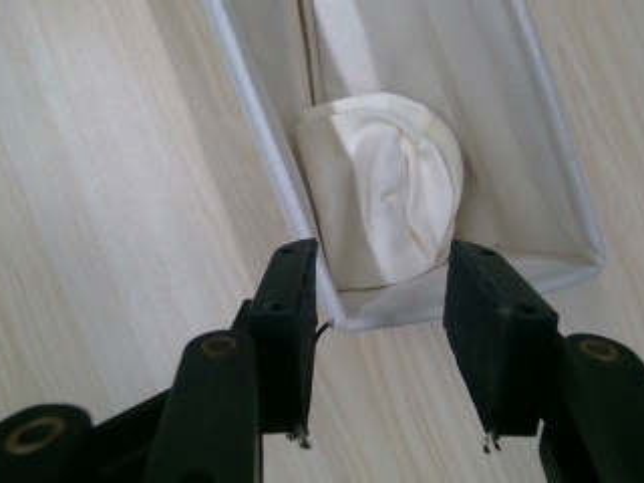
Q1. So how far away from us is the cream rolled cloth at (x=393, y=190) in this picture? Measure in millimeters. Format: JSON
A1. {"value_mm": 193}

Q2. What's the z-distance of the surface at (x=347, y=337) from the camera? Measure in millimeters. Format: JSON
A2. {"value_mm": 253}

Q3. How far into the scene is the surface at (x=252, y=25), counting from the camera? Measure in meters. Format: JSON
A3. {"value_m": 0.24}

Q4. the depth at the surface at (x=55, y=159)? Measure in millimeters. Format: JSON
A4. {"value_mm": 251}

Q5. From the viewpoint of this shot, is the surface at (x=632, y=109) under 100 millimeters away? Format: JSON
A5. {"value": false}

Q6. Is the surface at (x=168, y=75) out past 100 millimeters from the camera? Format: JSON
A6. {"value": true}

